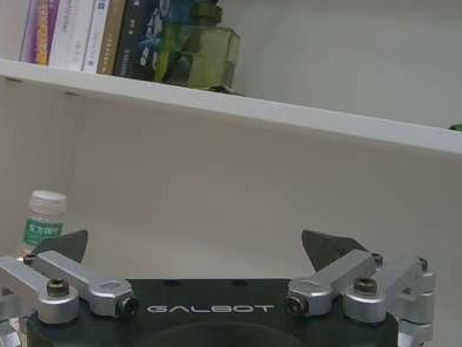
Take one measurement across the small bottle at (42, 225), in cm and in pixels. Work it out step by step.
Actual span ≈ 3.9 cm
Edge pixels: (27, 221), (61, 230)
Span in pixels = sqrt((61 - 27)^2 + (230 - 221)^2) = 35 px
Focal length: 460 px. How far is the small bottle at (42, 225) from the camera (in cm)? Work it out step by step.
Depth = focal length * actual span / span in pixels = 460 * 3.9 / 35 = 51.3 cm
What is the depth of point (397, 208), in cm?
59.8
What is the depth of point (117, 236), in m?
0.721
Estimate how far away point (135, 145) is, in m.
0.718
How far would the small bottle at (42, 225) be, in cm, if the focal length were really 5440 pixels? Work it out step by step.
Depth = focal length * actual span / span in pixels = 5440 * 3.9 / 35 = 606.2 cm
